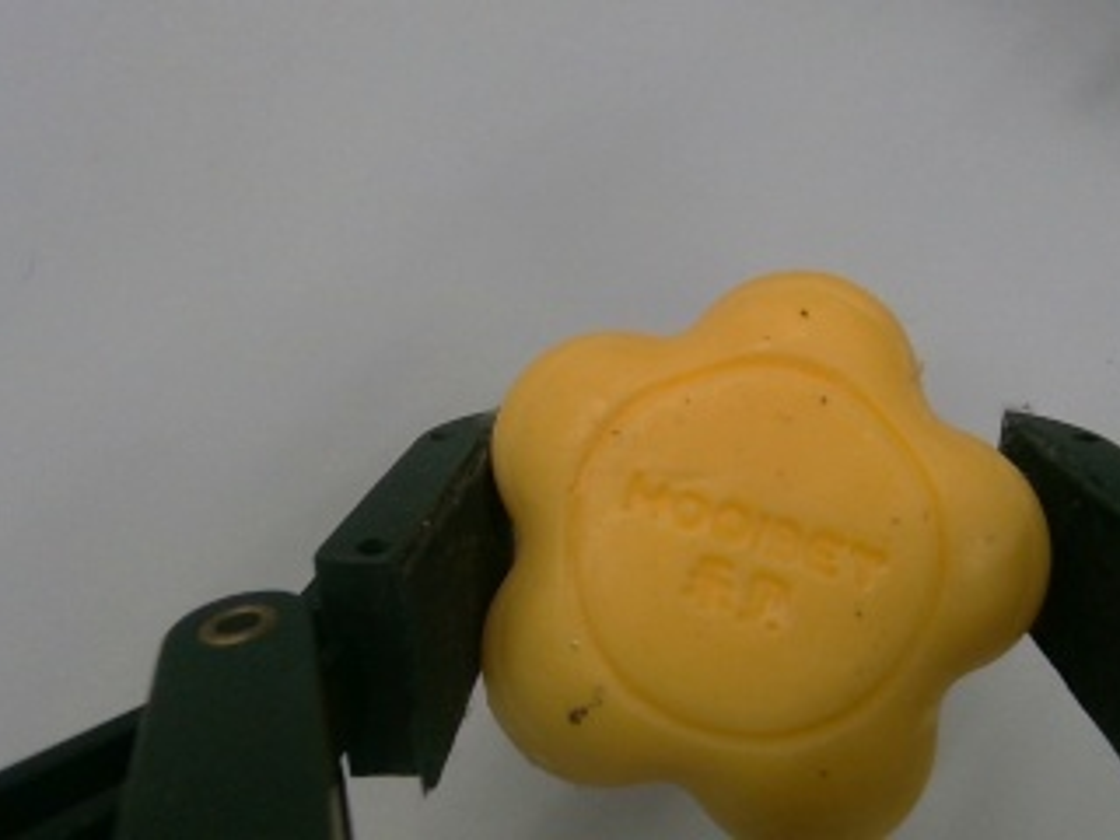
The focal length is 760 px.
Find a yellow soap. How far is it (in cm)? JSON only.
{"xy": [782, 565], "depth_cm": 7.1}
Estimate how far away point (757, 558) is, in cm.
7.1
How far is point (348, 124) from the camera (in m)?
0.201
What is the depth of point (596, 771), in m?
0.073
